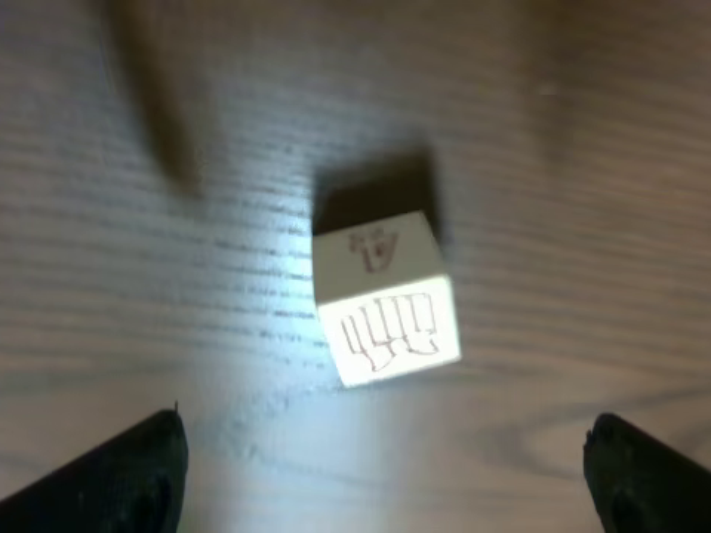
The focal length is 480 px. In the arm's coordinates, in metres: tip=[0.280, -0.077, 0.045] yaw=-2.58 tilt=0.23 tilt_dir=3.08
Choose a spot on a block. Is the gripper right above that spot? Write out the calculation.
Block: pixel (381, 280)
Where the gripper would land: (362, 343)
Offset right in the image ≈ 0.006 m
Offset up in the image ≈ 0.017 m
Image right, in the arm's axes = (cos(yaw), sin(yaw)) = (cos(-2.58), sin(-2.58)) = (-0.846, -0.533)
Image up, in the arm's axes = (-sin(yaw), cos(yaw)) = (0.533, -0.846)
Move = offset right × image right + offset up × image up = 0.006 × (-0.846, -0.533) + 0.017 × (0.533, -0.846) = (0.004, -0.018) m
Goal = tip + move = (0.280, -0.077) + (0.004, -0.018) = (0.284, -0.095) m
Length of the move = √(0.004² + (-0.018)²) = 0.018 m
Lined up (within 0.02 m)? 0.018 < 0.02, so yes
